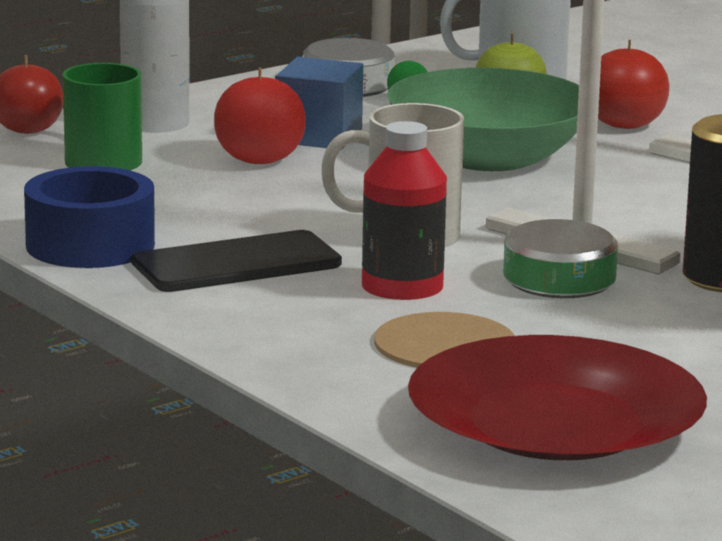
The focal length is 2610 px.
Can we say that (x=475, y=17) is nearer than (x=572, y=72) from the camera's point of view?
No

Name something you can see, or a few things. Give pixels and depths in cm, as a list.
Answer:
- plate (557, 395): 175.4 cm

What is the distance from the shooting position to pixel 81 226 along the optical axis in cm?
196.1

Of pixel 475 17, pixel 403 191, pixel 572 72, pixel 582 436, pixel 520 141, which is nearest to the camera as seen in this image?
pixel 582 436

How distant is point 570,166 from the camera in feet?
7.287

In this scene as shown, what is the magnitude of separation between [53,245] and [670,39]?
854mm

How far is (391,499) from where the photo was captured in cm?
164.9

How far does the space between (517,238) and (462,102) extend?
36.9cm

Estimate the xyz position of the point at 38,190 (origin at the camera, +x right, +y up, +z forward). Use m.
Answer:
(-0.246, 0.061, 1.992)

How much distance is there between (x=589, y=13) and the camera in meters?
1.962

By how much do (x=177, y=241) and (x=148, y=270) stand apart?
8.8cm

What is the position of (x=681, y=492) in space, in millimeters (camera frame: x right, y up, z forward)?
(200, -139, 1626)

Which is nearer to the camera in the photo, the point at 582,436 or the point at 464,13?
the point at 582,436

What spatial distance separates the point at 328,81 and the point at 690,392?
0.616m

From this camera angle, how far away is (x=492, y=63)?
2336mm

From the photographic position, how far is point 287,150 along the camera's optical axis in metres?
2.192

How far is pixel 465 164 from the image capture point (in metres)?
2.192

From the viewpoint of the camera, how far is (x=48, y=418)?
332.4cm
